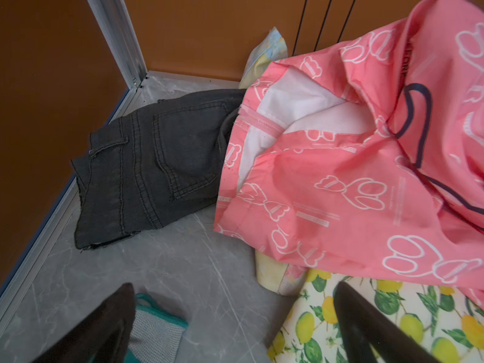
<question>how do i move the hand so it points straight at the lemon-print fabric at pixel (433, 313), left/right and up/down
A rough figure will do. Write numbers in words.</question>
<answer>Right seven inches; down four inches</answer>
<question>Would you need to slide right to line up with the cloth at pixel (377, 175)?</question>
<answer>Yep</answer>
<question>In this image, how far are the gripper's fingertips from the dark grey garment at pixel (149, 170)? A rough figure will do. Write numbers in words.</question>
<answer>Eight inches</answer>
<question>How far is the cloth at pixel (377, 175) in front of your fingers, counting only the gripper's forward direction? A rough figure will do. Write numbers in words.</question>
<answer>Five inches</answer>
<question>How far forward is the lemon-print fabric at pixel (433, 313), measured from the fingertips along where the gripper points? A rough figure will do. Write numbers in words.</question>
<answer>Two inches</answer>
